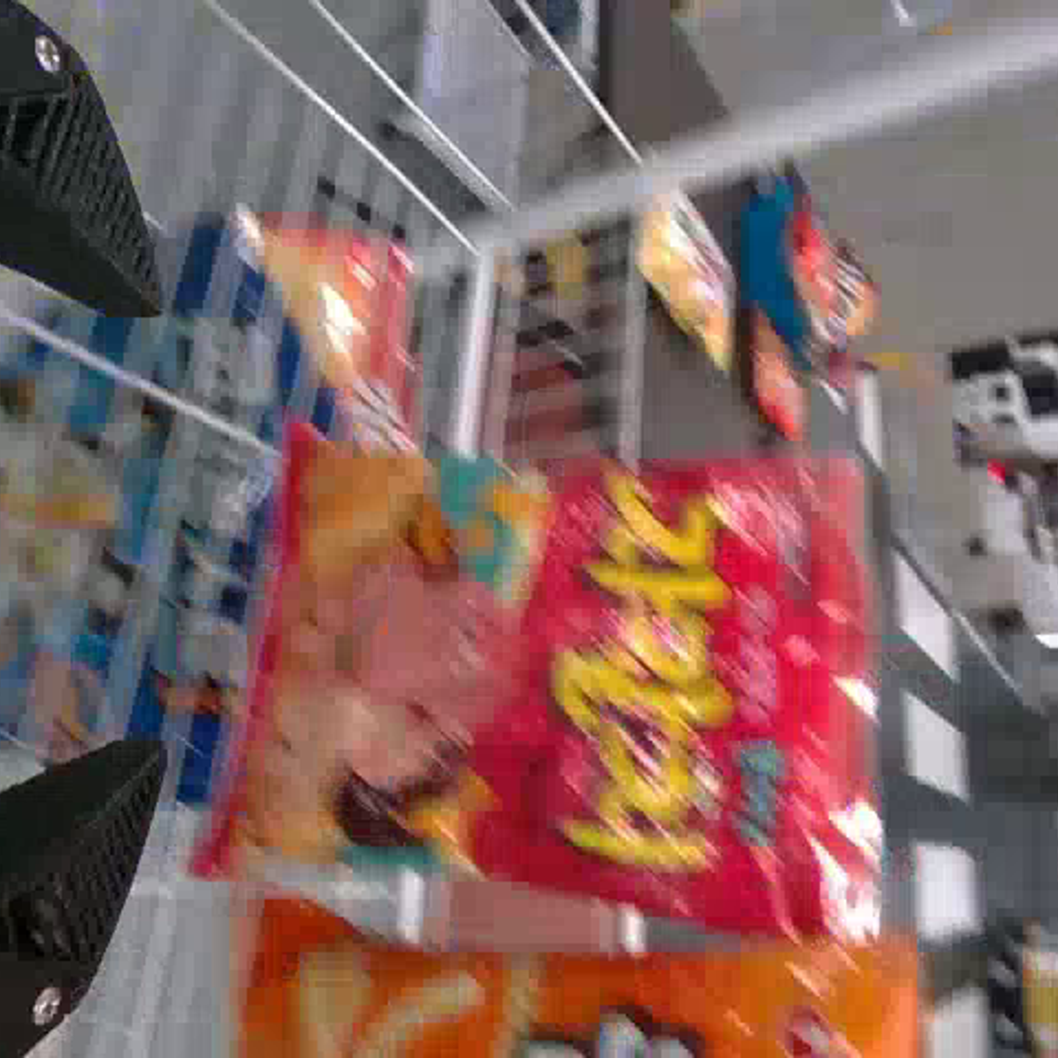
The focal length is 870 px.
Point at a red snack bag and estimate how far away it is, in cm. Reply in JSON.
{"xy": [673, 770], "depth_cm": 26.8}
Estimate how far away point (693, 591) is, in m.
0.286
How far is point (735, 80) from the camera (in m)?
1.673
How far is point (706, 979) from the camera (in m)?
0.252
